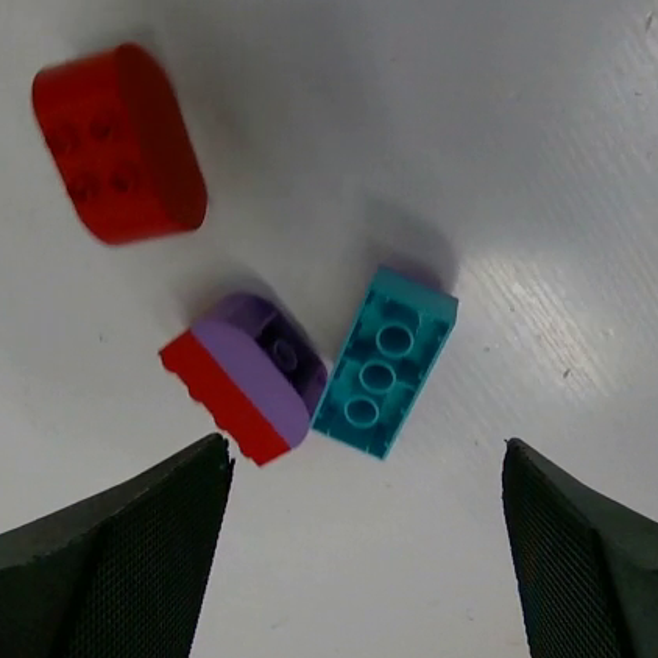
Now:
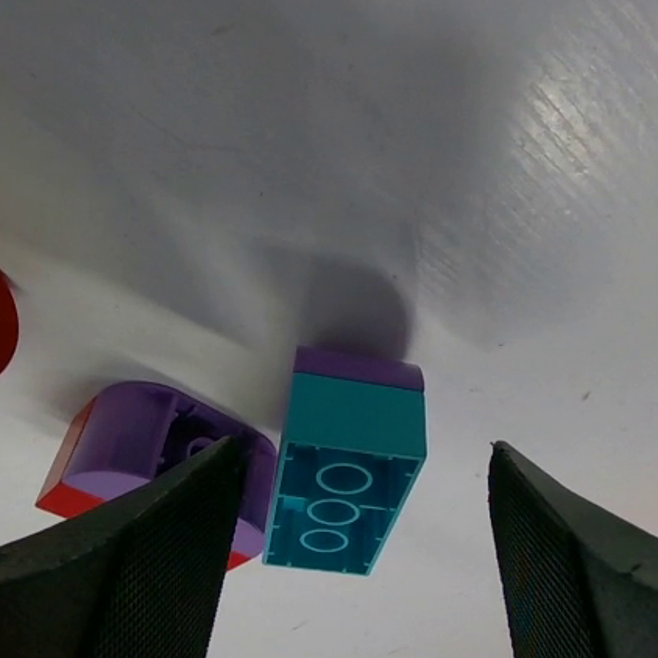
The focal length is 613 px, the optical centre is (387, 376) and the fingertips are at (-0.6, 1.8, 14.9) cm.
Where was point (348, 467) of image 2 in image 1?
[396, 333]
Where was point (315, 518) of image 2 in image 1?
[363, 382]
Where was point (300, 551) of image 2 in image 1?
[340, 421]
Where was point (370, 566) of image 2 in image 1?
[388, 447]
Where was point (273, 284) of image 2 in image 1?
[367, 226]
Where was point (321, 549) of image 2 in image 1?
[356, 422]
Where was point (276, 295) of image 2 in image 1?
[367, 234]
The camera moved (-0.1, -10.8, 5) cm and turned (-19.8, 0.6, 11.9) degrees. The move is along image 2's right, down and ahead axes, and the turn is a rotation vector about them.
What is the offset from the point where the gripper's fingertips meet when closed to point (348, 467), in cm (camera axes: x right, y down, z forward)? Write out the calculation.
Match in image 1: (396, 333)
Lens distortion: small
With the camera's turn undone = (396, 333) rotated by (19.8, -0.6, -11.9) degrees = (357, 107)
Disparity in y = 107 − 467 = -360 px
Pixels from centre = 107 − 376 = -269 px
Depth = (focal length × move down − pixels from centre × move ahead) / disparity = (613 × (-10.8) − (-269) × 5) / (-360) = (-6620.4 − (-1345)) / (-360) = -5275.4 / (-360) = 14.7 cm
Right of the camera = (x − centre x) × depth / focal length = (348 − 387) × 14.7 / 613 = -0.9 cm
Down from the camera = (y − centre y) × depth / focal length = (467 − 376) × 14.7 / 613 = 2.2 cm
Offset = (right, down, depth) − fingertips = (-0.9, 2.2, 14.7) − (-0.6, 1.8, 14.9) = (-0.3, 0.4, -0.2) cm
Between the fingers? yes
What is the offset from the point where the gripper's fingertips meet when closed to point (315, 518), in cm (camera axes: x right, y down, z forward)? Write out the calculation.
Match in image 1: (363, 382)
Lens distortion: small
With the camera's turn undone = (363, 382) rotated by (19.8, -0.6, -11.9) degrees = (334, 170)
Disparity in y = 170 − 518 = -348 px
Pixels from centre = 170 − 376 = -206 px
Depth = (focal length × move down − pixels from centre × move ahead) / disparity = (613 × (-10.8) − (-206) × 5) / (-348) = (-6620.4 − (-1030)) / (-348) = -5590.4 / (-348) = 16.1 cm
Right of the camera = (x − centre x) × depth / focal length = (315 − 387) × 16.1 / 613 = -1.9 cm
Down from the camera = (y − centre y) × depth / focal length = (518 − 376) × 16.1 / 613 = 3.7 cm
Offset = (right, down, depth) − fingertips = (-1.9, 3.7, 16.1) − (-0.6, 1.8, 14.9) = (-1.3, 1.9, 1.2) cm
Between the fingers? no
